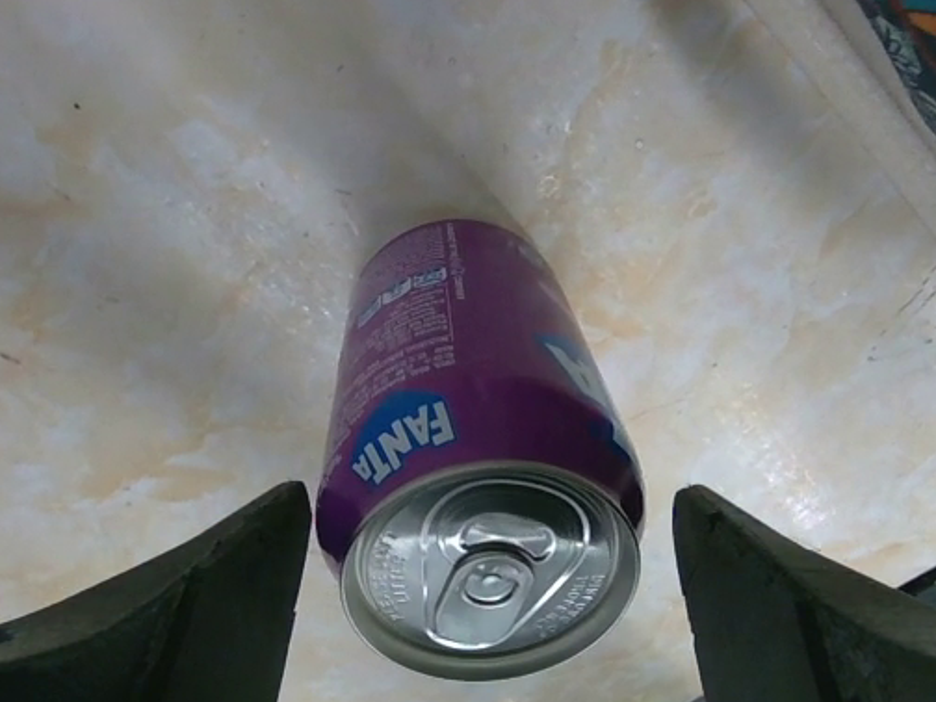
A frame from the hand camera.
The separation between the fingertips and the purple aluminium soda can measures three centimetres.
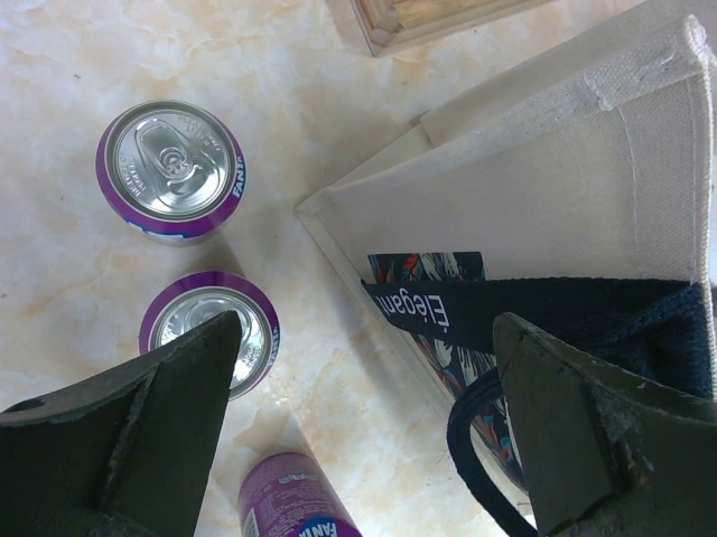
The separation between the fingertips and the purple beverage can at pixel (x=287, y=497) measures sixteen centimetres.
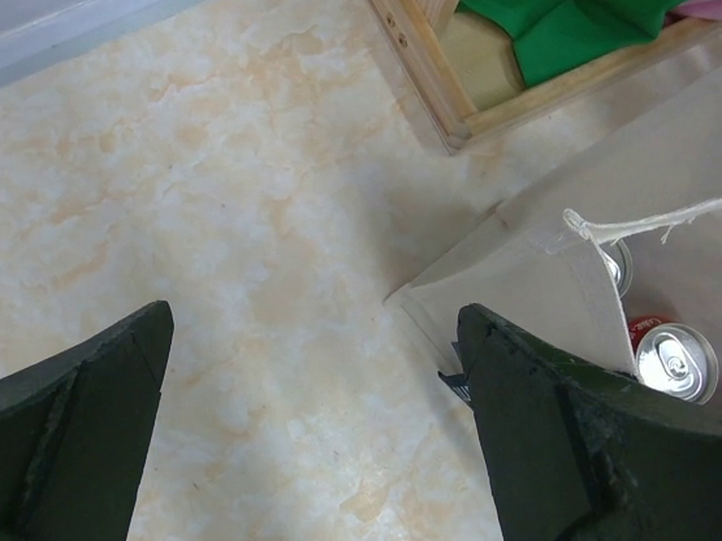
The separation between the fingertips and the canvas bag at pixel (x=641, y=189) measures eighteen centimetres.
